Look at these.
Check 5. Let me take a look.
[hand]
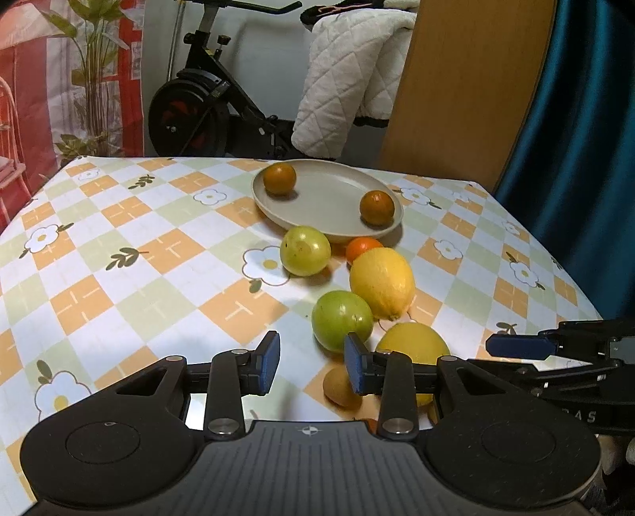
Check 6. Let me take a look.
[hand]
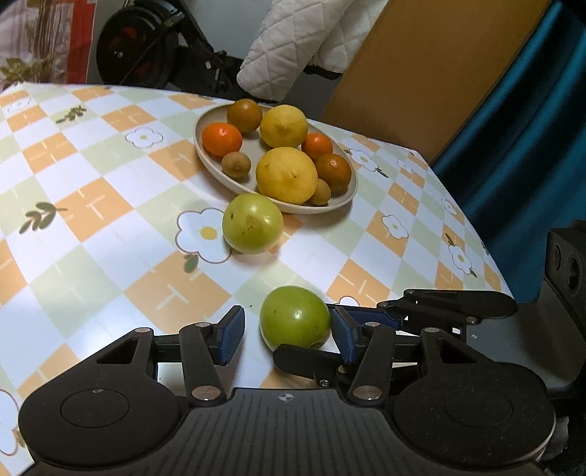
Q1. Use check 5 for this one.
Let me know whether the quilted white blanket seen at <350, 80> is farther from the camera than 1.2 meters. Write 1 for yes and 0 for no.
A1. 0

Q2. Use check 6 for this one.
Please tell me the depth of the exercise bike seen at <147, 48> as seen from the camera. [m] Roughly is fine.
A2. about 0.76 meters

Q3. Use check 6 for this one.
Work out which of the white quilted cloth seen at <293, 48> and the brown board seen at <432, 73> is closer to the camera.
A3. the brown board

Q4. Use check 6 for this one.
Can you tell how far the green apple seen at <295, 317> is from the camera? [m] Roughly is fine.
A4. about 0.16 meters

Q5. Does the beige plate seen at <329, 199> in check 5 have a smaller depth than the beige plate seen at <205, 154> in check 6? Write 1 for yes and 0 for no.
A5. 0

